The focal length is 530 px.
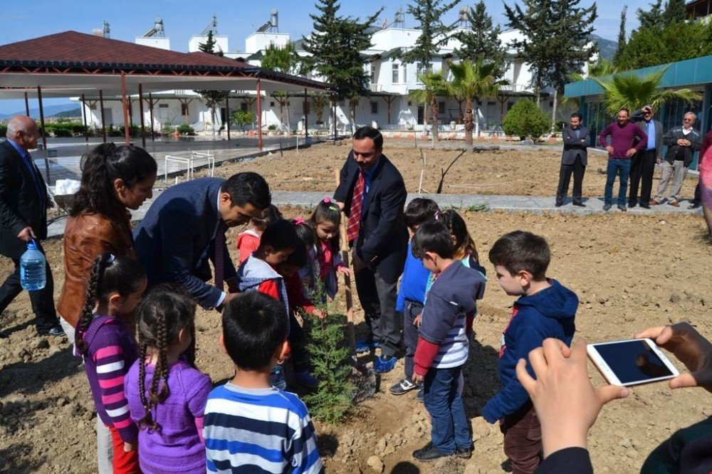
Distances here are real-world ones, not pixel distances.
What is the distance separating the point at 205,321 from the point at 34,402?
155cm

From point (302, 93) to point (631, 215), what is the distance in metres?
37.2

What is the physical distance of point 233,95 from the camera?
4494cm

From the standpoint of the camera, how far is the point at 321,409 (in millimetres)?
3260

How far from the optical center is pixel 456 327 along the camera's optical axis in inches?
114

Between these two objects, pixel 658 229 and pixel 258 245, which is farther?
pixel 658 229

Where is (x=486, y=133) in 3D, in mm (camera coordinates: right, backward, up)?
(10067, -41188, 7982)

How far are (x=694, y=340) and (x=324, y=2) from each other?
46.5m

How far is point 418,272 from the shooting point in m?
3.53

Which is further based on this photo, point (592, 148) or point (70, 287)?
point (592, 148)

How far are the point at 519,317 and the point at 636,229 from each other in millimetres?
6841

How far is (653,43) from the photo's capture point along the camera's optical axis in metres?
28.0

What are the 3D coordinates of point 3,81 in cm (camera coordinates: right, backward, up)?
(-1206, -1831, 533)

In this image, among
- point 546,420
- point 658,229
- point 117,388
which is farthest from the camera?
point 658,229

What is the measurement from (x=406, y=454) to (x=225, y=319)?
5.73 ft

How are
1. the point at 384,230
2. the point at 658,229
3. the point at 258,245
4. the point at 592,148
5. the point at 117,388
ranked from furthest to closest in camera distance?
the point at 592,148
the point at 658,229
the point at 384,230
the point at 258,245
the point at 117,388

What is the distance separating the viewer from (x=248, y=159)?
714 inches

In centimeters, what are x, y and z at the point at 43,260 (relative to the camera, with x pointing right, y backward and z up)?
(-257, -440, -20)

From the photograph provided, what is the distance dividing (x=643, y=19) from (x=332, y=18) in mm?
29190

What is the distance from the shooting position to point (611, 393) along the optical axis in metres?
1.10

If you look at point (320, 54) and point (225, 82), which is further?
point (320, 54)

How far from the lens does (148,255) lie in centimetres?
286

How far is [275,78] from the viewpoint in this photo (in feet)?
66.8
